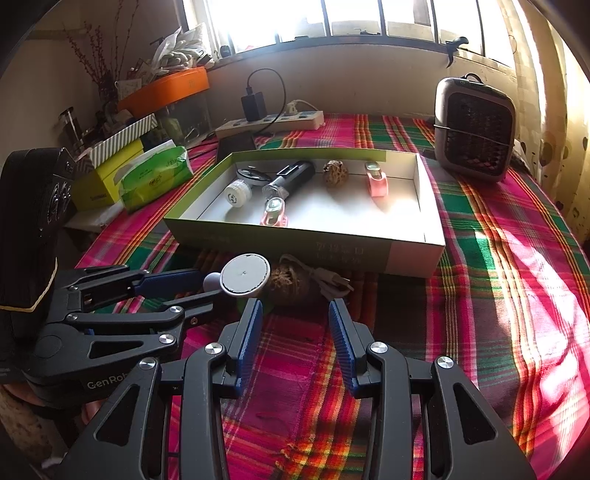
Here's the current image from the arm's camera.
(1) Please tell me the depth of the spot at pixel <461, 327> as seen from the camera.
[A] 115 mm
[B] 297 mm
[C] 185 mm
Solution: A
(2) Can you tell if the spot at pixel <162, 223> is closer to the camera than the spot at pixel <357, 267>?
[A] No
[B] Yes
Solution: A
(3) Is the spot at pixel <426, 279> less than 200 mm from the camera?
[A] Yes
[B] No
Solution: A
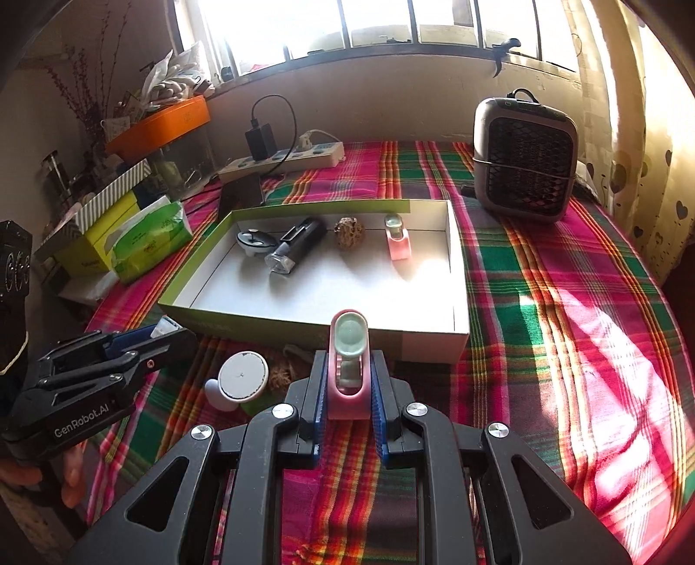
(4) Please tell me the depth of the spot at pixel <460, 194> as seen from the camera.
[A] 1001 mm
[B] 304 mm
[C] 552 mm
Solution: B
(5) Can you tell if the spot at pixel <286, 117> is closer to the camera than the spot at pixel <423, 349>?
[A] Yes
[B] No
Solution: B
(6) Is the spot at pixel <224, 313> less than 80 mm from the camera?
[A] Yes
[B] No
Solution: B
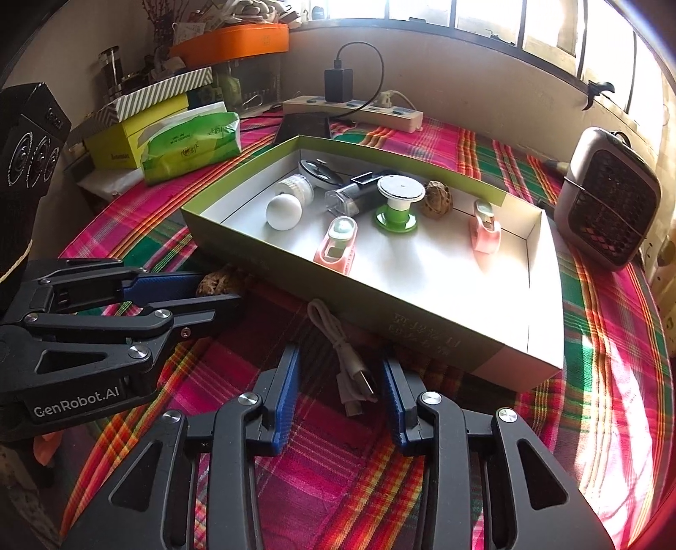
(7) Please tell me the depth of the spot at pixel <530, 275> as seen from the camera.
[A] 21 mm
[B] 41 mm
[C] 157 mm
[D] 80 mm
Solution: C
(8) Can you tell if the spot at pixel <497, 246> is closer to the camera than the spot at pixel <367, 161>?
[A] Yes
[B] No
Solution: A
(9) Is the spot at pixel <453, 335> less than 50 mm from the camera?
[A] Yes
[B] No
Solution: B
